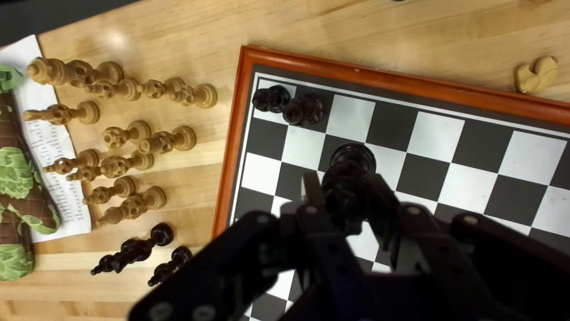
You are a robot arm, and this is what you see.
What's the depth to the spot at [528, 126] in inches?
11.2 inches
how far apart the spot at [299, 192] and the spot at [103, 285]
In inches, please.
13.6 inches
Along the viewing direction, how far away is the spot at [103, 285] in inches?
19.0 inches
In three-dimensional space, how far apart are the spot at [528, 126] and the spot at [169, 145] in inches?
13.5 inches
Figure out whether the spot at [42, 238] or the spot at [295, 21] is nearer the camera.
the spot at [295, 21]
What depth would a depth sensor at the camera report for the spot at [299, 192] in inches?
13.9 inches
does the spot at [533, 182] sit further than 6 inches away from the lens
yep
